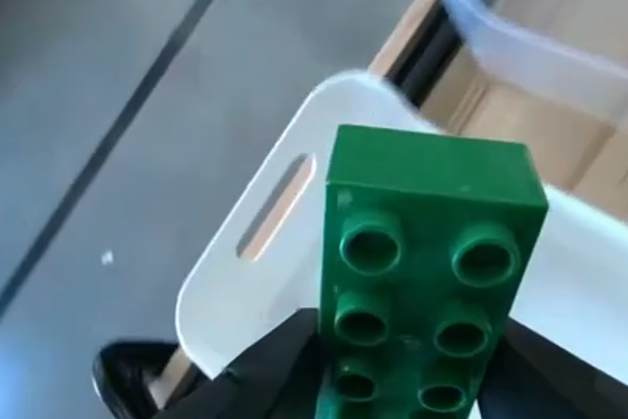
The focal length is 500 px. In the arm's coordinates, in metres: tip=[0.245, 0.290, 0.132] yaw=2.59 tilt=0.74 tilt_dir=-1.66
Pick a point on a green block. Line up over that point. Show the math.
Green block: pixel (424, 302)
Spot straight below the gripper: (399, 334)
Offset right in the image ≈ 0.013 m
Offset up in the image ≈ 0.001 m
Image right, in the arm's axes = (cos(yaw), sin(yaw)) = (cos(2.59), sin(2.59)) = (-0.852, 0.524)
Image up, in the arm's axes = (-sin(yaw), cos(yaw)) = (-0.524, -0.852)
Move = offset right × image right + offset up × image up = 0.013 × (-0.852, 0.524) + 0.001 × (-0.524, -0.852) = (-0.012, 0.006) m
Target = tip + move = (0.245, 0.290) + (-0.012, 0.006) = (0.233, 0.296) m
Length of the move = √((-0.012)² + 0.006²) = 0.013 m
Lined up already (within 0.02 m)? 0.013 < 0.02, so yes
